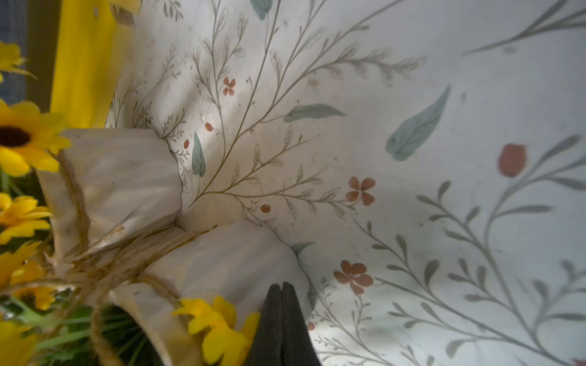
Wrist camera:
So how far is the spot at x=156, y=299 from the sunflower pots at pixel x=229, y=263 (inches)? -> 1.3 inches
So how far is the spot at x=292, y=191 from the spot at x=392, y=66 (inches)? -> 3.1 inches
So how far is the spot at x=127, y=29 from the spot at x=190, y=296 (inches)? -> 8.7 inches
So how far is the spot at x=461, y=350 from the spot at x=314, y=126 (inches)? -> 4.9 inches
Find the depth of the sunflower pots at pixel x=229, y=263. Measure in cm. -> 10.6 centimetres
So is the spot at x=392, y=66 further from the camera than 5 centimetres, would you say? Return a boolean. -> True
